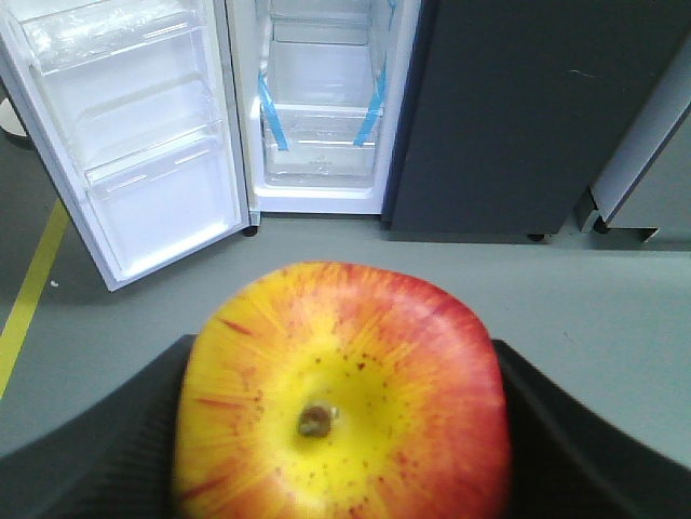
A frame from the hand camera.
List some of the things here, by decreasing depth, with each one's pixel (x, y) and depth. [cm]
1. dark gray cabinet: [512, 109], 113.1 cm
2. white open refrigerator: [164, 130], 103.2 cm

